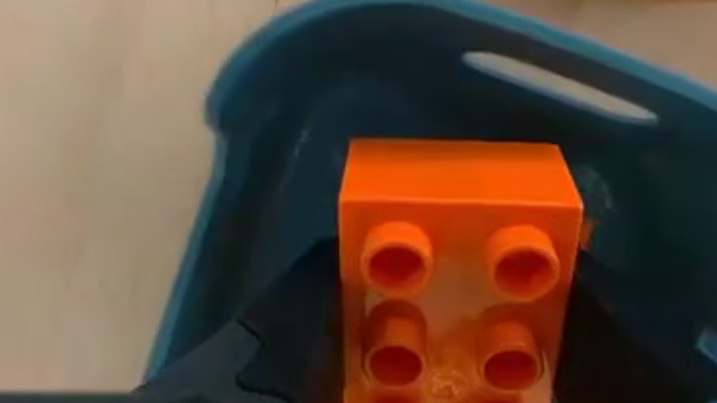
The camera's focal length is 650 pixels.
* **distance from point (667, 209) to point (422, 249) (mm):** 89
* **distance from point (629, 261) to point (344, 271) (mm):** 95
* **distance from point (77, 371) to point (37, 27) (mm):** 92
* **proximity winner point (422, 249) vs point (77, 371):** point (422, 249)
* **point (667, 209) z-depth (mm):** 145
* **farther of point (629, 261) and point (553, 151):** point (629, 261)
